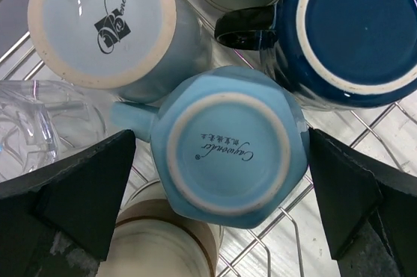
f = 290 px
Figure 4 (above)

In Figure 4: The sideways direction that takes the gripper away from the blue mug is left.
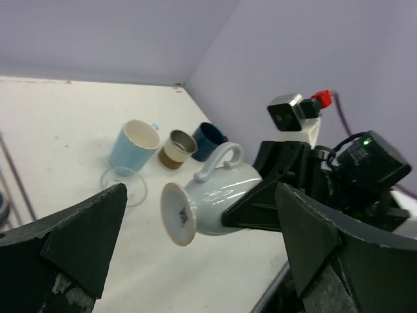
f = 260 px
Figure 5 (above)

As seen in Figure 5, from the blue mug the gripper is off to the right.
